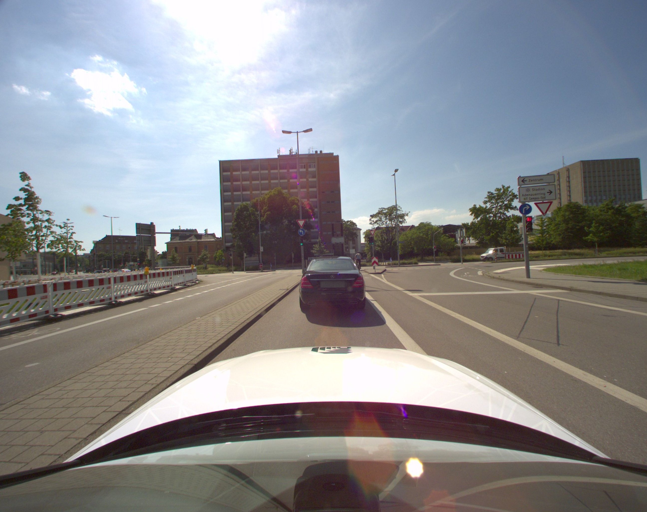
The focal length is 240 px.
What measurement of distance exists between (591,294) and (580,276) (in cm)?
477

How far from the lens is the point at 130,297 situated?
1055 cm

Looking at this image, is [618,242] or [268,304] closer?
[268,304]

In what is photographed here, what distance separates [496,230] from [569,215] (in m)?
17.7

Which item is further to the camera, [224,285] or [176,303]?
[224,285]

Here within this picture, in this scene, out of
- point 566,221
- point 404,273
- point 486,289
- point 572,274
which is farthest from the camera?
point 566,221

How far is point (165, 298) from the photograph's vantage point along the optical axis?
425 inches

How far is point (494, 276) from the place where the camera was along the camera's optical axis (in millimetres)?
14429

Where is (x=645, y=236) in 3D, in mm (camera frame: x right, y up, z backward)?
(65896, 3754, -50296)

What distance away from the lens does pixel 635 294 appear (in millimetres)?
7509

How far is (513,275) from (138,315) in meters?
17.5

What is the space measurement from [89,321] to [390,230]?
74508 mm

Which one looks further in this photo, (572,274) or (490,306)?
(572,274)

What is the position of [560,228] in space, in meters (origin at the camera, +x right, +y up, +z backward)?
(51.95, 5.75, -54.06)

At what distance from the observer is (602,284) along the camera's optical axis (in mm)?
9342

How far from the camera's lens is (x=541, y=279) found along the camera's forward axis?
11.7 m

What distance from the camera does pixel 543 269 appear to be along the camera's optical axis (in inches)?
594

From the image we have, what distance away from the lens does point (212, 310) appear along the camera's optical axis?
6.57 meters

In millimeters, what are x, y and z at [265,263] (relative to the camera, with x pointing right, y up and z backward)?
(-18714, -2643, -72428)

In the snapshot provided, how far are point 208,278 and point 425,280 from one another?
20617 mm

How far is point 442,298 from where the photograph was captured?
27.2 feet

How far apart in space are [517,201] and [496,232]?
139ft

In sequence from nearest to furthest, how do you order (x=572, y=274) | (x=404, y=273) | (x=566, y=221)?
(x=572, y=274) → (x=404, y=273) → (x=566, y=221)
